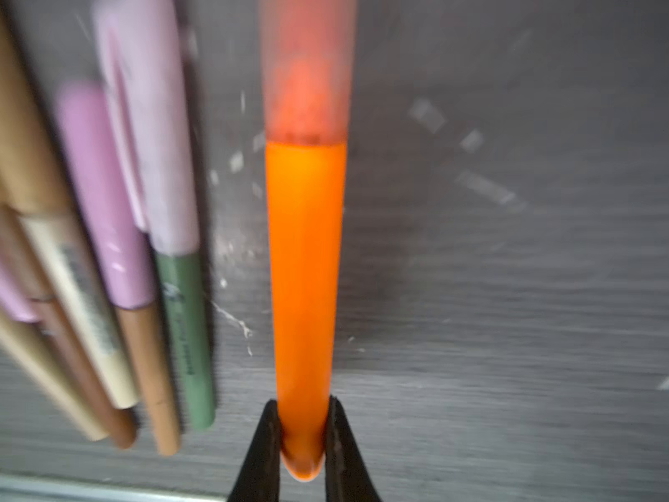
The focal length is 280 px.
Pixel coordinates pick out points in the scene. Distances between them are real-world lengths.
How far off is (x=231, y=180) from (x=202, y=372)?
0.07 metres

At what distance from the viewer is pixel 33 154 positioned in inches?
2.61

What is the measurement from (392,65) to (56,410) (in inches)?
7.70

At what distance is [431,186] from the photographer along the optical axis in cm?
8.2

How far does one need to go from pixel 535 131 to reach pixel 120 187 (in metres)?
0.11

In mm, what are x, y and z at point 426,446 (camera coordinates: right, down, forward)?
(39, 80, 127)

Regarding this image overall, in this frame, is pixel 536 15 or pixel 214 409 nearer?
pixel 536 15

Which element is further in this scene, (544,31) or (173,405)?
(173,405)

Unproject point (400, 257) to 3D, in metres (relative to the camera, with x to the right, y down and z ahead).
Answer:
(0.020, 0.002, 0.090)

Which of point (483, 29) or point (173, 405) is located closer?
point (483, 29)

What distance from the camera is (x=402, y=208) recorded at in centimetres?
8.4

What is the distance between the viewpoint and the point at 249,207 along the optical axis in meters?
0.08

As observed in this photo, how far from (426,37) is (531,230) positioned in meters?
0.06

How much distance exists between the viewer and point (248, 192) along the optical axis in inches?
3.17

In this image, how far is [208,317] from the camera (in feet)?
0.33

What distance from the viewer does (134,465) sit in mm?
139

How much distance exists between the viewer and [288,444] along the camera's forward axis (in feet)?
0.27

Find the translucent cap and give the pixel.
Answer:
(308,74)
